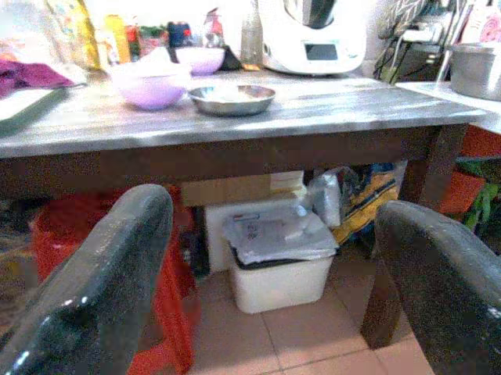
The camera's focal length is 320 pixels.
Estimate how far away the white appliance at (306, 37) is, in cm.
91.3
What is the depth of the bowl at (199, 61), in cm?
88.7
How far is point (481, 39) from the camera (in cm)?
83.0
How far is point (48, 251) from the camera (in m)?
0.636
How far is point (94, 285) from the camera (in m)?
0.058
